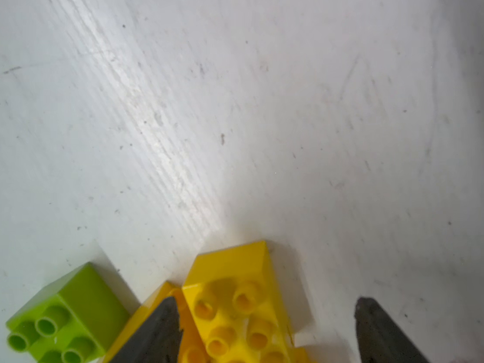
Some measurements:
the small green brick at pixel <66, 326> offset from the gripper tips along pointing direction (cm): 1.5
in-plane offset from the tool axis to the small green brick at pixel <66, 326> (cm): left by 7.9, down by 2.8
the square yellow lego at pixel <231, 288> along-axis offset from fingertips (cm): 1.3
L/R of the square yellow lego at pixel <231, 288> w.r.t. gripper: left
